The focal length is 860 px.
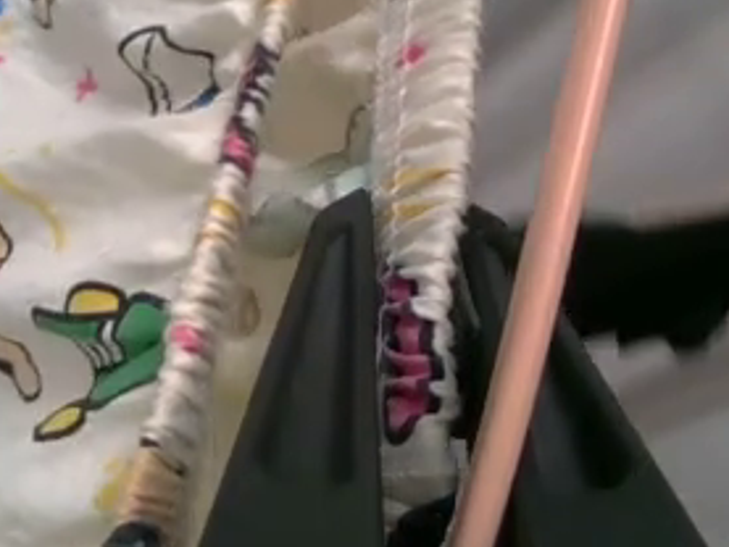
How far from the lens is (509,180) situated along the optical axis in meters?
1.058

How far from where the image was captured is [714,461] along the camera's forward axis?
99.2 centimetres

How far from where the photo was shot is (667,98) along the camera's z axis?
1042mm

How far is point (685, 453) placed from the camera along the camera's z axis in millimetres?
1012

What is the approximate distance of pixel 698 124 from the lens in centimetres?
101.2
